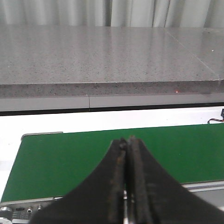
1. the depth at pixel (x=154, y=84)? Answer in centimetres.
62.4 cm
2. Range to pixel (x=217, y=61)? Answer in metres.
0.753 m
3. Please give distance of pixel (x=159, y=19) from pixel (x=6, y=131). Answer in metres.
0.902 m
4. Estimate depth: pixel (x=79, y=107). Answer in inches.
25.9 in
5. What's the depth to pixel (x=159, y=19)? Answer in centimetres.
113.3 cm
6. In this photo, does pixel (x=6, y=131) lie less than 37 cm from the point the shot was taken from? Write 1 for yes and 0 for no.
0
